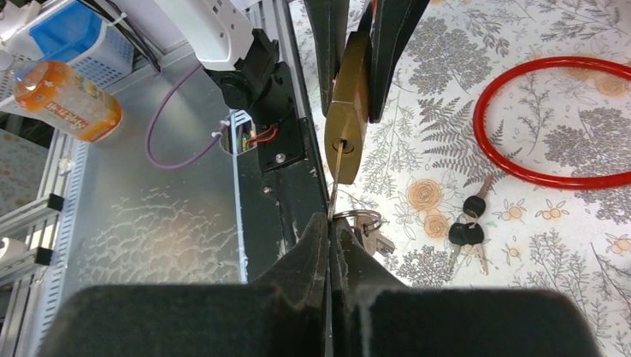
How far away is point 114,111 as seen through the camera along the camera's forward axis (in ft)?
2.416

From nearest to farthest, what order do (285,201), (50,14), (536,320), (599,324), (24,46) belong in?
1. (536,320)
2. (599,324)
3. (285,201)
4. (50,14)
5. (24,46)

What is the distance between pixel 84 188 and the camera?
708 millimetres

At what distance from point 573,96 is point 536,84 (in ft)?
0.137

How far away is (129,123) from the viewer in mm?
741

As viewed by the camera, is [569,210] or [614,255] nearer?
[614,255]

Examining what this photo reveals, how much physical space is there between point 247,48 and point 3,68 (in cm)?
44.5

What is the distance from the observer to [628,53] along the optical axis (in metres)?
0.399

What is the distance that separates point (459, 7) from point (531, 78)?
16.7 centimetres

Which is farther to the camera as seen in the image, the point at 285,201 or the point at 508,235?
the point at 285,201

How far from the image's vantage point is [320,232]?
119 millimetres

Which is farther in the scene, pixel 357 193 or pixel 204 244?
pixel 204 244

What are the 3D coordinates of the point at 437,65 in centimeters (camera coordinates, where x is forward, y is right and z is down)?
(50.0, 16.8, -15.6)

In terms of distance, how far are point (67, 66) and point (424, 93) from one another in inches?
24.43

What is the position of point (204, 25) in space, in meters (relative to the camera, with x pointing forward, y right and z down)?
(0.391, -0.116, -0.161)

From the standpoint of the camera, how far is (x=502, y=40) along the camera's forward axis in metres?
0.474

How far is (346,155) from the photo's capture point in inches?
6.43

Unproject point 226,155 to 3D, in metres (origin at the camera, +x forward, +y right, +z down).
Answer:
(0.588, -0.140, -0.036)

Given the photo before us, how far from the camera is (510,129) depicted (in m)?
0.419

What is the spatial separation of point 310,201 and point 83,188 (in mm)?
483

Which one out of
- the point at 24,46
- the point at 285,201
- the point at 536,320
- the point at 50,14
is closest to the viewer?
the point at 536,320

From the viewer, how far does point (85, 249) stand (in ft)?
2.071

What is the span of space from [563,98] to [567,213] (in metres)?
0.140
